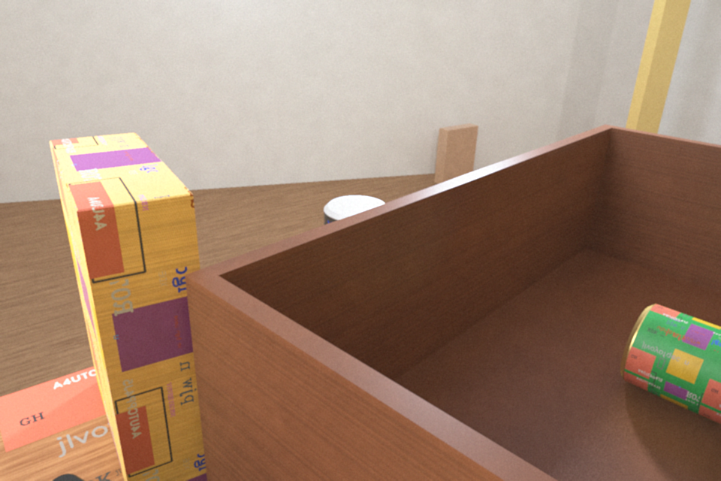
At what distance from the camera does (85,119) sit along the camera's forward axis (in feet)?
11.01

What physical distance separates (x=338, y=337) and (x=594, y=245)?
1.581 ft

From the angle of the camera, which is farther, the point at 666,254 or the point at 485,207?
the point at 666,254

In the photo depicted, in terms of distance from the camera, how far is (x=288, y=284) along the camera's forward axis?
0.36 m

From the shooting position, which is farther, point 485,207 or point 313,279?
point 485,207

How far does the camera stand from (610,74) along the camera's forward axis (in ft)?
14.26

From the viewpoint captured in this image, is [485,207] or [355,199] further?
[355,199]

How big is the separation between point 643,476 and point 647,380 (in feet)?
0.29

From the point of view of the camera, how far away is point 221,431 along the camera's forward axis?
0.34m

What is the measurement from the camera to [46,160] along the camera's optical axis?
11.095ft

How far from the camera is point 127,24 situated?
322.3 cm

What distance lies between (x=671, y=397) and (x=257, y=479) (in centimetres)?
34.4

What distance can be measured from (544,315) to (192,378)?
397 mm

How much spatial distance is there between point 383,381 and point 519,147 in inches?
172.12

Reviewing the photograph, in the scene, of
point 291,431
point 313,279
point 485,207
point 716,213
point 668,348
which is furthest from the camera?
point 716,213

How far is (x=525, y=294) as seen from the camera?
649 millimetres

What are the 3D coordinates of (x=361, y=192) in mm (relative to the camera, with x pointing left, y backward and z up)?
(-8, -3779, 320)

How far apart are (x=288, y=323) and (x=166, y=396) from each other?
0.422 feet

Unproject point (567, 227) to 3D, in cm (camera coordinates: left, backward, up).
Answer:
(-25.6, -69.7, 1.6)

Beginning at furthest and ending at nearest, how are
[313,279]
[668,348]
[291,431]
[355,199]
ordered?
1. [355,199]
2. [668,348]
3. [313,279]
4. [291,431]

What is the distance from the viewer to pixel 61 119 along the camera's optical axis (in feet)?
10.89

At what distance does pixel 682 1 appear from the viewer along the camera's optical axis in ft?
8.58

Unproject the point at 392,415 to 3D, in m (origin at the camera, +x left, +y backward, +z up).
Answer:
(-0.013, -0.224, -0.070)
